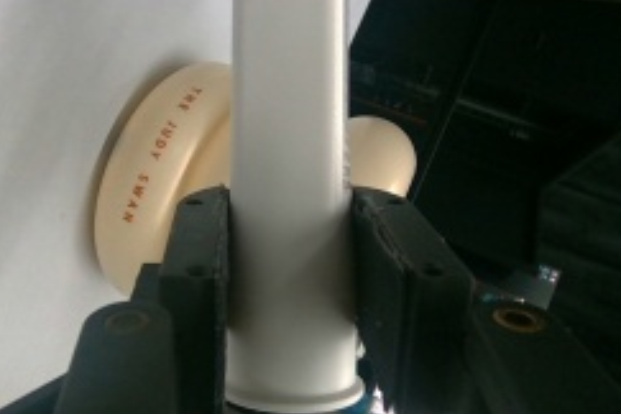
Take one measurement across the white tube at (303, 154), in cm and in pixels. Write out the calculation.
Physical size ≈ 1.7 cm
Opposite edges: (233, 154), (346, 154)
Size in the image = 346 − 233 = 113 px
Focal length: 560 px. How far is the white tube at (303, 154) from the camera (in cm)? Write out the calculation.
Distance from the camera = focal length × physical size / size in the image = 560 × 1.7 / 113 = 8.4 cm
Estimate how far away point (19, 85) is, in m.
0.144
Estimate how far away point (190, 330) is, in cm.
6.6
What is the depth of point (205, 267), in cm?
6.7
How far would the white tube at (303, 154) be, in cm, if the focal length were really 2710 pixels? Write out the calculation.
Distance from the camera = focal length × physical size / size in the image = 2710 × 1.7 / 113 = 40.8 cm
